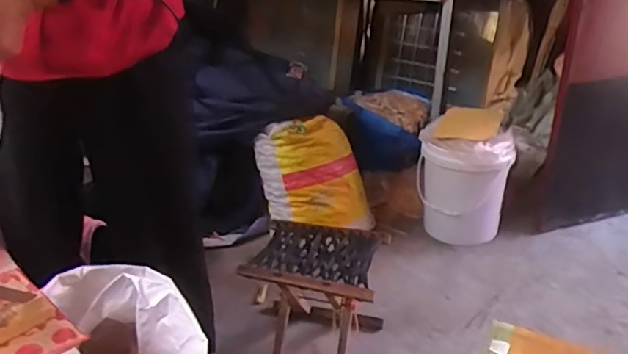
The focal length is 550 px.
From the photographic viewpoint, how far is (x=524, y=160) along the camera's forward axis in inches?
83.80

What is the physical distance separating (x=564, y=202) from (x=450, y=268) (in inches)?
21.74

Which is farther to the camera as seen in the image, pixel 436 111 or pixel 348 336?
pixel 436 111

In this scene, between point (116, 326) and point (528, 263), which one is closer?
point (116, 326)

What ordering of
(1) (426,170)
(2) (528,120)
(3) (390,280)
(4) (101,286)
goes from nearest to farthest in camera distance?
(4) (101,286) → (3) (390,280) → (1) (426,170) → (2) (528,120)

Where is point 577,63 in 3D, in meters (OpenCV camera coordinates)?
(0.809, -0.348, 1.702)

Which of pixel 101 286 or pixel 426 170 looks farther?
pixel 426 170

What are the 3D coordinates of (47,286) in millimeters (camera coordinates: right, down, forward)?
(-497, 203, 1034)

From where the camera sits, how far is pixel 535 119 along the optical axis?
2.331 m

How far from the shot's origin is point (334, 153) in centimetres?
184.7

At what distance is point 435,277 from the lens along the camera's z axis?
1741 mm

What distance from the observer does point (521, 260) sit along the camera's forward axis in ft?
6.007

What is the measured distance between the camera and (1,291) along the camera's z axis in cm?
84.9

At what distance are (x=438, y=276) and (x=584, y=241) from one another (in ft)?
1.929

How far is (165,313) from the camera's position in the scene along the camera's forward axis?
40.72 inches

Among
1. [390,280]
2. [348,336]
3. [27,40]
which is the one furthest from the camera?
[390,280]

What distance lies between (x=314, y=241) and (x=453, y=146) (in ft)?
2.043

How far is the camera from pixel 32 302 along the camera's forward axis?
2.739ft

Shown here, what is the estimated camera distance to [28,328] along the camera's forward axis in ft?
2.622

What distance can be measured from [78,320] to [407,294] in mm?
953

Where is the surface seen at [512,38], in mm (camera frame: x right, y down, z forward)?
(836, -582, 2337)

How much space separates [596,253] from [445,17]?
947 mm

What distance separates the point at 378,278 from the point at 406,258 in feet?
0.497
